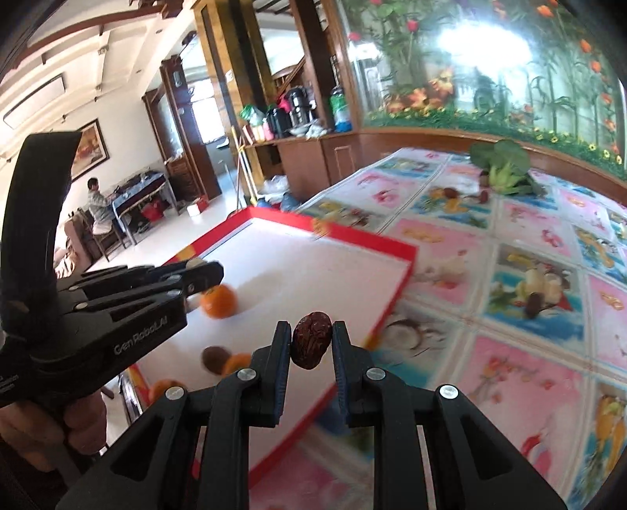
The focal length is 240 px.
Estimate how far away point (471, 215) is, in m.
0.290
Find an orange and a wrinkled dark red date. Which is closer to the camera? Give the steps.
Orange: pixel (220, 301), depth: about 20.2 cm
Wrinkled dark red date: pixel (312, 339), depth: about 11.1 cm
Compare the depths: 11.1 < 20.2
Closer: wrinkled dark red date
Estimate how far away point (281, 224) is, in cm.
32.9
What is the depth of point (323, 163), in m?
1.424
